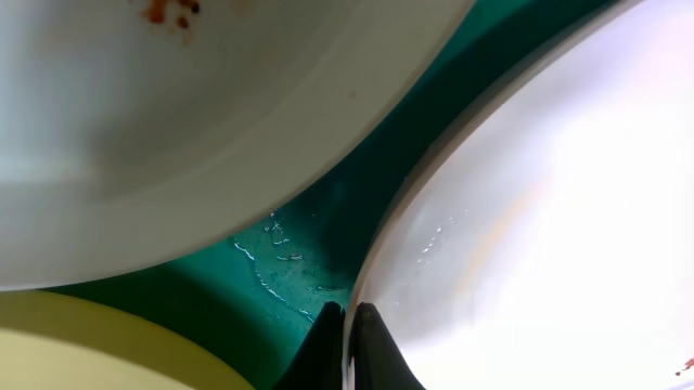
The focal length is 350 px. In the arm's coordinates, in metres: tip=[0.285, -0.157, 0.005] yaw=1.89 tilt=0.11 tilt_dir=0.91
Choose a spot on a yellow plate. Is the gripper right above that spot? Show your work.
Yellow plate: pixel (78, 346)
Where the gripper would land: (343, 292)
Error right in the image ≈ -0.063 m
Error up in the image ≈ 0.005 m (measured parallel to the ground, though from here the point appears below the landing spot)
Image right, in the arm's axes = (cos(yaw), sin(yaw)) = (cos(1.89), sin(1.89)) = (-0.314, 0.949)
Image up, in the arm's axes = (-sin(yaw), cos(yaw)) = (-0.949, -0.314)
Move = error right · image right + error up · image up = -0.063 · (-0.314, 0.949) + 0.005 · (-0.949, -0.314) = (0.015, -0.061) m
Goal = tip + move = (0.285, -0.157) + (0.015, -0.061) = (0.300, -0.218) m
Length of the move = √(0.015² + (-0.061)²) = 0.063 m
Lined up (within 0.02 m)? 0.063 ≥ 0.02, so no
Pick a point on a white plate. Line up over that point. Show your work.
White plate: pixel (175, 124)
Where the gripper would land: (343, 292)
Error right in the image ≈ -0.033 m
Error up in the image ≈ 0.054 m
Image right, in the arm's axes = (cos(yaw), sin(yaw)) = (cos(1.89), sin(1.89)) = (-0.314, 0.949)
Image up, in the arm's axes = (-sin(yaw), cos(yaw)) = (-0.949, -0.314)
Move = error right · image right + error up · image up = -0.033 · (-0.314, 0.949) + 0.054 · (-0.949, -0.314) = (-0.041, -0.048) m
Goal = tip + move = (0.285, -0.157) + (-0.041, -0.048) = (0.244, -0.205) m
Length of the move = √((-0.041)² + (-0.048)²) = 0.063 m
Lined up to begin with (within 0.02 m)? 0.063 ≥ 0.02, so no
